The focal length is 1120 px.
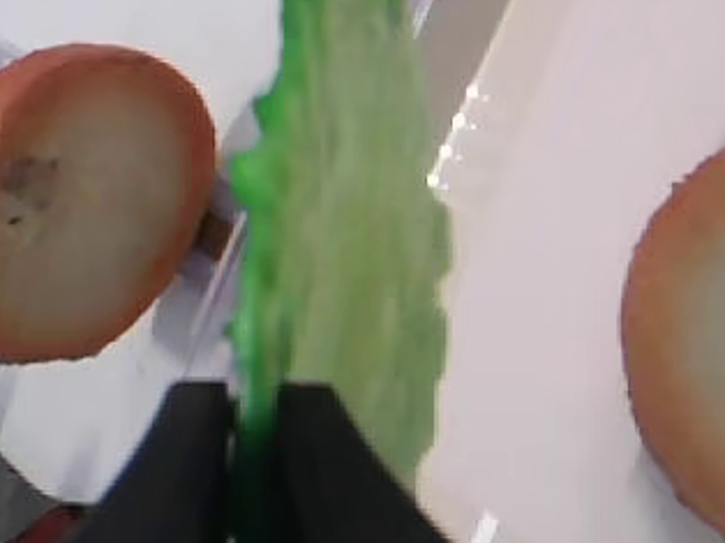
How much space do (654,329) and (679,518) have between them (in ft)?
0.153

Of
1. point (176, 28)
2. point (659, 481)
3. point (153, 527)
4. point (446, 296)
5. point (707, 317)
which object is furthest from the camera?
point (176, 28)

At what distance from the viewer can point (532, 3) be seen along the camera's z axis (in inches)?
11.96

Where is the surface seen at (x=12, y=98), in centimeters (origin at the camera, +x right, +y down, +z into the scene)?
(-8.8, -4.4, 27.6)

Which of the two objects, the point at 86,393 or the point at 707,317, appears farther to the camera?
the point at 86,393

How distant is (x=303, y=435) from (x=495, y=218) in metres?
0.206

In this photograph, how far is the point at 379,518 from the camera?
3.55 inches

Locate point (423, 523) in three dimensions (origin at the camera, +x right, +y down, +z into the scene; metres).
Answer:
(0.005, 0.020, 0.090)

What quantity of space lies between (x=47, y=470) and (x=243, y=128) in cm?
13.9

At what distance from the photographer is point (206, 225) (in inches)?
13.90

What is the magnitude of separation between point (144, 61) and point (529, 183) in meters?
0.109

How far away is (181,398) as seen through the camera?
11.2cm

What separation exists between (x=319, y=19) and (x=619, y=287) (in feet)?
0.544

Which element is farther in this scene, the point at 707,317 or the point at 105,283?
the point at 105,283

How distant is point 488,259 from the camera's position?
30.4cm

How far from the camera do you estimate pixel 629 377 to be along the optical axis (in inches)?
10.39

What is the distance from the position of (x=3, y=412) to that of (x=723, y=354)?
0.840ft

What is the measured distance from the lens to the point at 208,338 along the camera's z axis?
35.2 centimetres

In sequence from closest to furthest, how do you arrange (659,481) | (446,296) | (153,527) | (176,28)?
1. (153,527)
2. (659,481)
3. (446,296)
4. (176,28)

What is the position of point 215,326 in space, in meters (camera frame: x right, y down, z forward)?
(-0.046, 0.017, 0.351)

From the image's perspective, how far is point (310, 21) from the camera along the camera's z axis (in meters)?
0.136

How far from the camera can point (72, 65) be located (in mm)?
285
